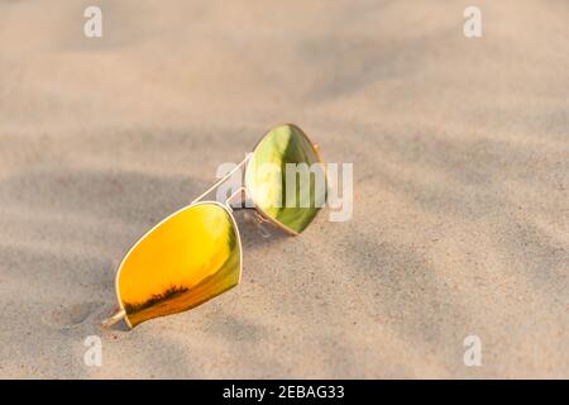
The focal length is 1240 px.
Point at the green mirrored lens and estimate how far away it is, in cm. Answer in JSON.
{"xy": [287, 177], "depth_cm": 60.5}
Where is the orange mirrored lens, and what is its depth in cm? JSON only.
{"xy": [181, 263], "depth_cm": 55.2}
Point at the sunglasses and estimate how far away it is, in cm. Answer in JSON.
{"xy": [214, 230], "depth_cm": 56.1}
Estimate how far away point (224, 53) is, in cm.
74.5
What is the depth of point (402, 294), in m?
0.540
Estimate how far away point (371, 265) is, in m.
0.561
